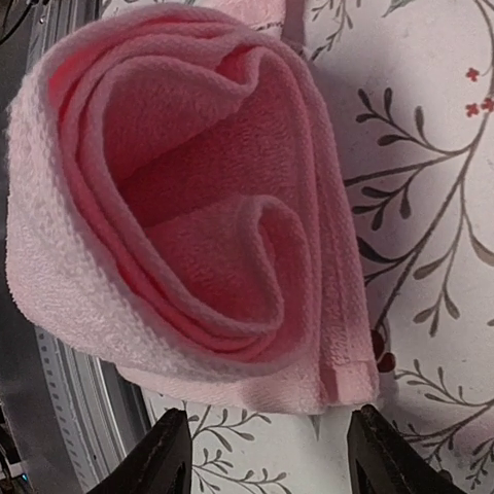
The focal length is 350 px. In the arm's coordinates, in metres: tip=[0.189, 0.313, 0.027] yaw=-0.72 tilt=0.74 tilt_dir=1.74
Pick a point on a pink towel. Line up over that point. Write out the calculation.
Pink towel: pixel (182, 247)
Spot straight below the gripper: (281, 416)
Offset right in the picture ≈ -0.007 m
Offset up in the picture ≈ 0.052 m
Picture right, in the arm's axes = (cos(yaw), sin(yaw)) = (cos(-0.72), sin(-0.72)) = (0.752, -0.659)
Picture up, in the arm's axes = (-sin(yaw), cos(yaw)) = (0.659, 0.752)
Move = offset right × picture right + offset up × picture up = -0.007 × (0.752, -0.659) + 0.052 × (0.659, 0.752) = (0.029, 0.044) m
New position = tip + move = (0.189, 0.313) + (0.029, 0.044) = (0.218, 0.357) m
Distance to move = √(0.029² + 0.044²) = 0.053 m
Lined up to begin with (within 0.02 m)? 0.053 ≥ 0.02, so no
